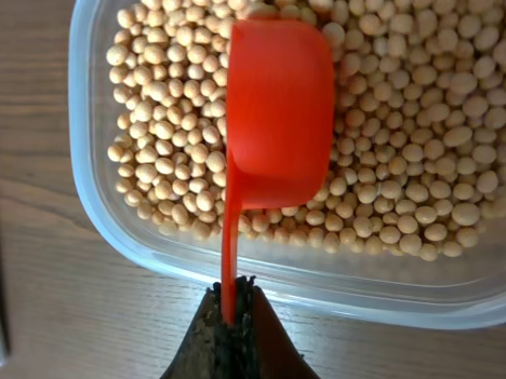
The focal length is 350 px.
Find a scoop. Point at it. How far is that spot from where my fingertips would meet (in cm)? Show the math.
Where the fingertips would meet: pixel (222, 321), depth ~ 9.5 cm
Scoop: pixel (281, 79), depth ~ 9.6 cm
Ahead = object depth - fingertip depth = 9.6 - 9.5 = 0.1 cm
Right of the fingertips ~ 1.6 cm
Down from the fingertips ~ -6.6 cm
Distance = sqrt(ahead**2 + right**2 + down**2) = sqrt(0.1**2 + 1.6**2 + (-6.6)**2) = 6.8 cm
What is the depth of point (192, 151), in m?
0.13
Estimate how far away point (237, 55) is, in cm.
9.8
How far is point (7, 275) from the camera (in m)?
0.25
